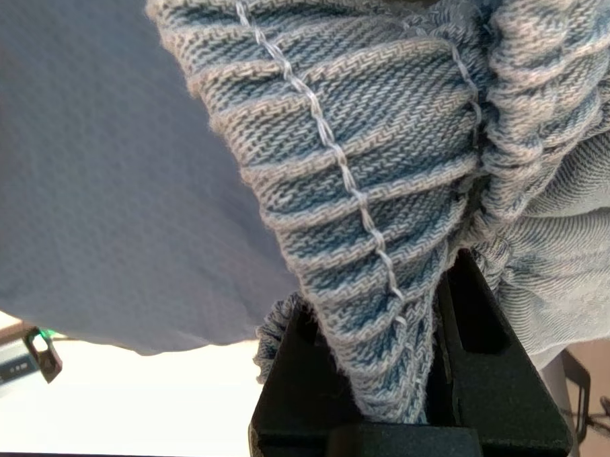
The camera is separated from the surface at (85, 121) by 24.1 centimetres.
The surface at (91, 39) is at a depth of 23.3 centimetres.
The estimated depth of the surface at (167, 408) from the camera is 87.5 centimetres.
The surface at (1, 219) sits 25.7 centimetres from the camera.
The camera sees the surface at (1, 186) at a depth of 25.2 centimetres.
